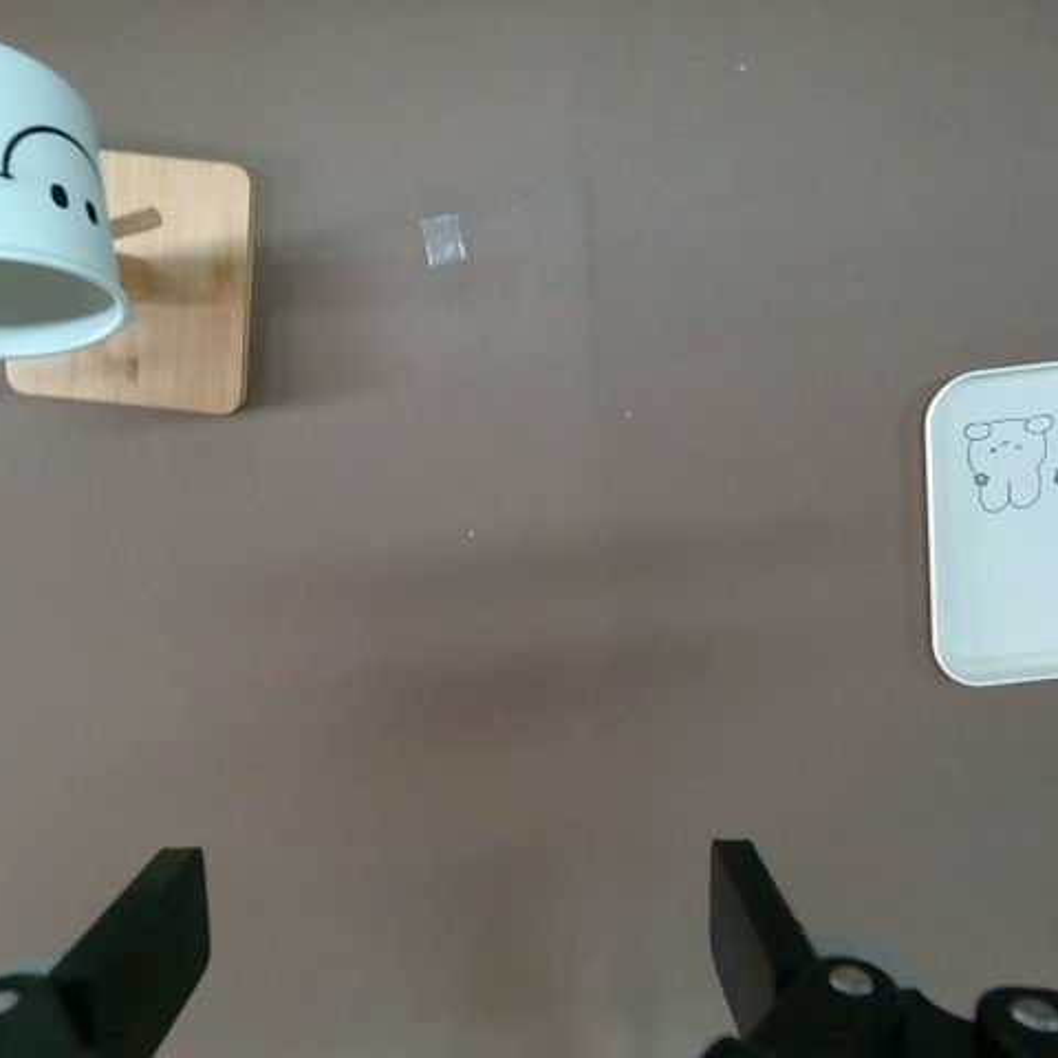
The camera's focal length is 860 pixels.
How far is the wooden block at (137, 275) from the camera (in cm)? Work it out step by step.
Actual span ≈ 16.1 cm
Opposite edges: (124, 405), (149, 157)
Apparent span = √((149 - 124)² + (405 - 157)²) = 249 px
Depth = focal length · actual span / apparent span = 860 · 16.1 / 249 = 55.6 cm
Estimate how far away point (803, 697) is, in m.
0.611
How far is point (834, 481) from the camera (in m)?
0.580
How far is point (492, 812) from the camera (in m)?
0.636
